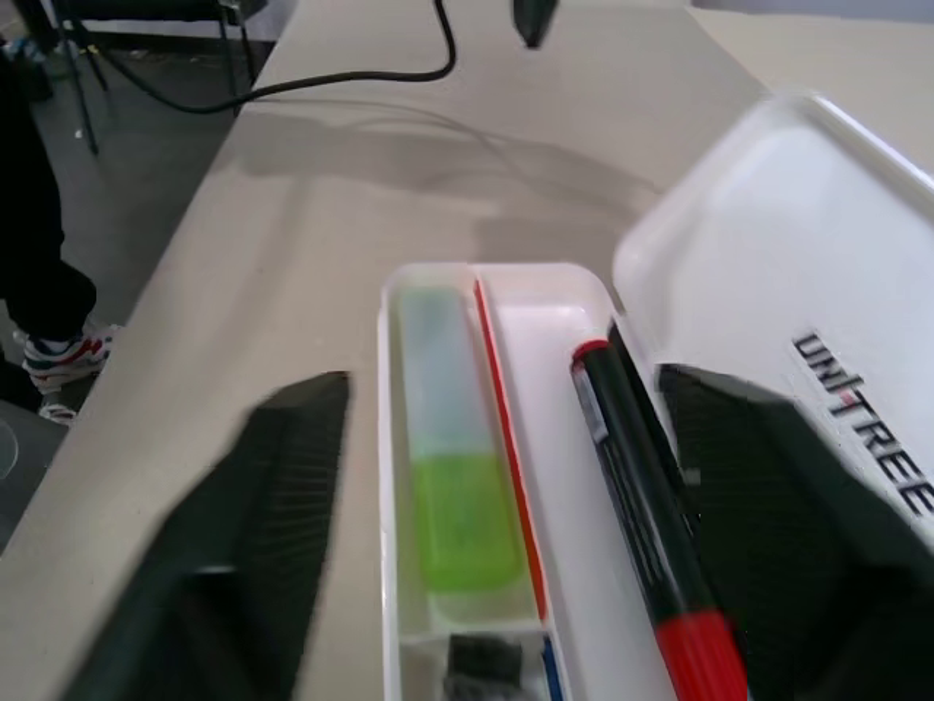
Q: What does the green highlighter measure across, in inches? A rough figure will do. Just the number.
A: 1
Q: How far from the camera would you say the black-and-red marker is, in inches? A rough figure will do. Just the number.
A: 6
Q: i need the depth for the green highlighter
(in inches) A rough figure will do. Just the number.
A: 6
